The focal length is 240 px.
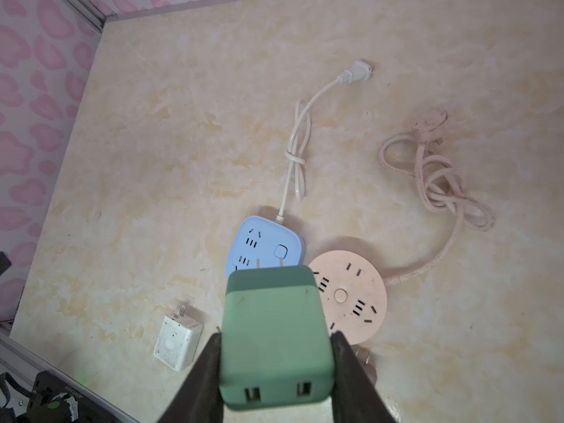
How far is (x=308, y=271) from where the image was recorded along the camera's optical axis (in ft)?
0.348

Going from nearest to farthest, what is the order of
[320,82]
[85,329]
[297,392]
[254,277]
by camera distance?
[297,392] → [254,277] → [320,82] → [85,329]

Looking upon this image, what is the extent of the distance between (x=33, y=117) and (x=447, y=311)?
0.864 m

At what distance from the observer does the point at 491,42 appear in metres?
0.309

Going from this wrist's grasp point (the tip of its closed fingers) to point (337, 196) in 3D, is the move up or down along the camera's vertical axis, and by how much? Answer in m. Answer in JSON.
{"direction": "up", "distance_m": 0.071}

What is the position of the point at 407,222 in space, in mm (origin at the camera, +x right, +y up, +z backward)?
(156, -13, -301)

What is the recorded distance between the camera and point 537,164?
0.273m

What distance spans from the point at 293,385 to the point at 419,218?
11.01 inches

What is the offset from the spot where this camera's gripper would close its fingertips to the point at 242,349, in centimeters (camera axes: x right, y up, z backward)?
(-1.0, 0.7, 1.4)

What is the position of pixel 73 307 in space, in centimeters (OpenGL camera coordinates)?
(-40.3, -17.4, -44.3)

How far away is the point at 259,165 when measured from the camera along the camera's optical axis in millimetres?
376

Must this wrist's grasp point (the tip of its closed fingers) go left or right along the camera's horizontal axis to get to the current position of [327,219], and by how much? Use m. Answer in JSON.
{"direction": "right", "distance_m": 0.066}

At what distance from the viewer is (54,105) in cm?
56.3

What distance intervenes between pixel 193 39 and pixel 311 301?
1.813ft

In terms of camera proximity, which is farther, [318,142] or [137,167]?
[137,167]

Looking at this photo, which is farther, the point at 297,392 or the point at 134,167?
the point at 134,167

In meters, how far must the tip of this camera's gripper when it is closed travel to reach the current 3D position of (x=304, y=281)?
0.027

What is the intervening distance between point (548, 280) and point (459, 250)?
8.0 centimetres

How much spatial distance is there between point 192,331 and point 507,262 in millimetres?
394

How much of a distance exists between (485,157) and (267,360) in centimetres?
34.1

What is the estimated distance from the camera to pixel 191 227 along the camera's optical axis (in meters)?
0.394

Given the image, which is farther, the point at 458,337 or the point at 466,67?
the point at 466,67

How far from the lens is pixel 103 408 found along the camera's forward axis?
38.2 centimetres

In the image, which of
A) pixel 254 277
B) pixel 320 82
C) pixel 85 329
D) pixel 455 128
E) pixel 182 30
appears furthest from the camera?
pixel 182 30

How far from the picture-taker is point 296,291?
0.097 metres

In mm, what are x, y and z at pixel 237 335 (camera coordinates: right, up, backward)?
(-16, -42, -84)

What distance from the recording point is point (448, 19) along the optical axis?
33.0 cm
